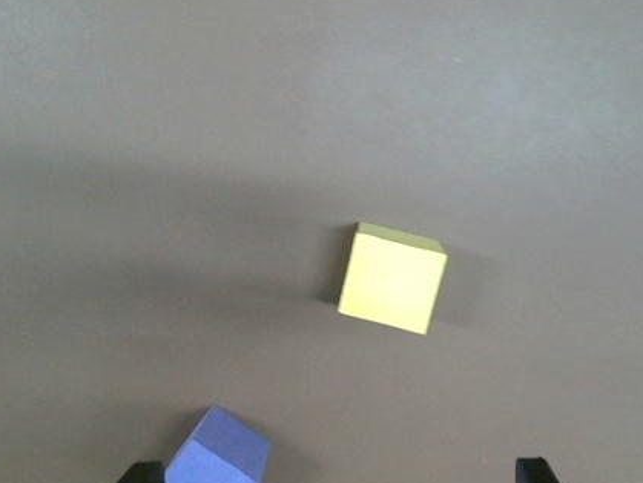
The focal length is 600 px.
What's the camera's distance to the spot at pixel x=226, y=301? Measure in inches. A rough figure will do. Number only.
19
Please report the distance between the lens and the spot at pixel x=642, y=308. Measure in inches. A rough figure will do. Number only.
18
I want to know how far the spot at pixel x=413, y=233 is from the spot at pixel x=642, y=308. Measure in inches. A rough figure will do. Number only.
8
